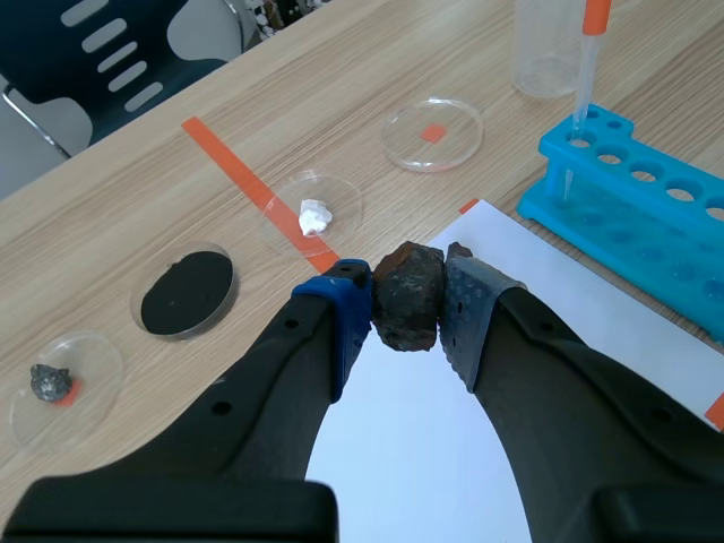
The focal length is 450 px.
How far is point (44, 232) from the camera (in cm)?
44.4
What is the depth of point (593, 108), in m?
0.29
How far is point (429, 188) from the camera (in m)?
0.38
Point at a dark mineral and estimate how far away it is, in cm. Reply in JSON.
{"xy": [408, 279], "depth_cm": 13.5}
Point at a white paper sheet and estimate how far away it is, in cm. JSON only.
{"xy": [408, 453], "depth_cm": 26.7}
